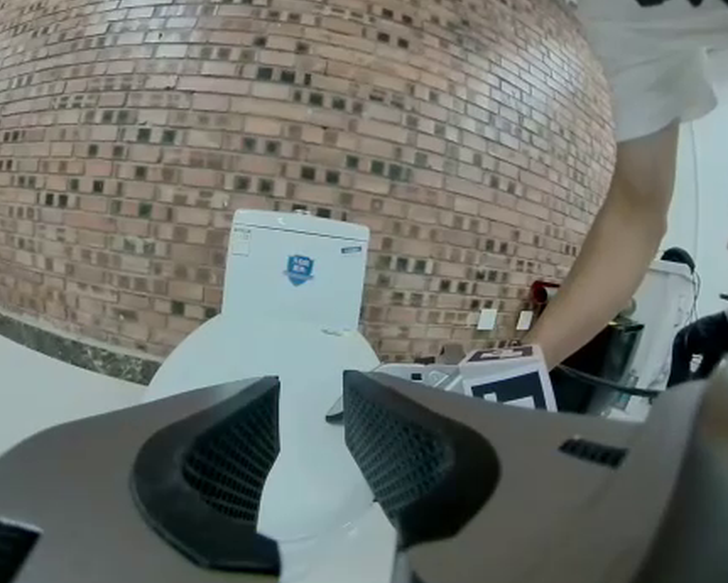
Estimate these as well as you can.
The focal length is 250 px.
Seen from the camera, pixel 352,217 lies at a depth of 31.2 inches.
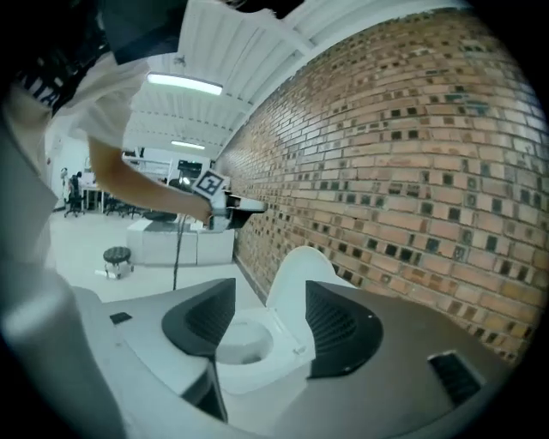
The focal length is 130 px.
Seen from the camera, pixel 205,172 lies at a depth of 11.3 inches.
